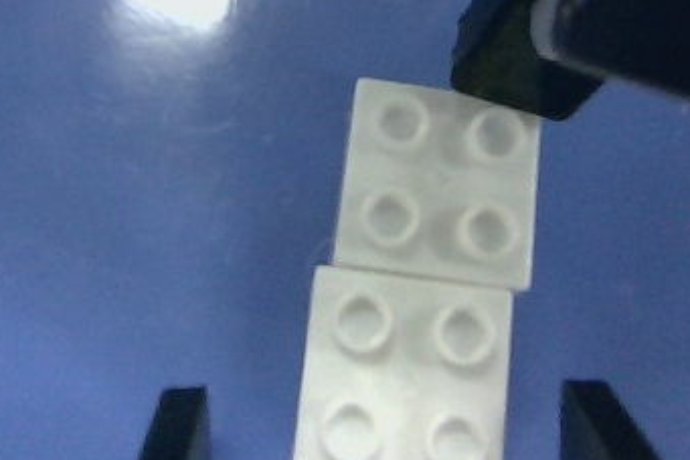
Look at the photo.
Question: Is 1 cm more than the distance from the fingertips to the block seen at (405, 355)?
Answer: no

